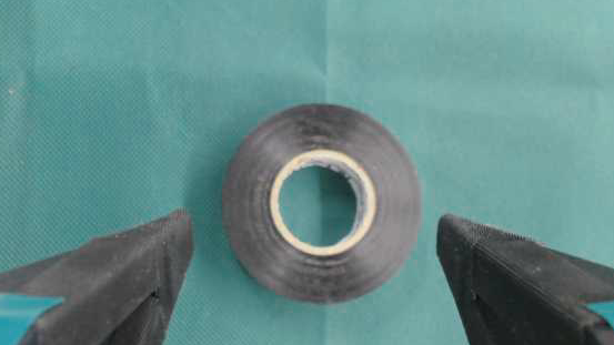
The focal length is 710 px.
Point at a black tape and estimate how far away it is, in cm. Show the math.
Location: (294, 273)
Edges: (322, 104), (322, 302)
Size in pixels = 302 − 104 = 198 px
Real size ≈ 7.0 cm
Distance from the camera = focal length × real size / size in pixels = 710 × 7.0 / 198 = 25.1 cm
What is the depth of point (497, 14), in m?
0.28
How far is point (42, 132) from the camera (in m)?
0.26
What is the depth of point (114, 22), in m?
0.27
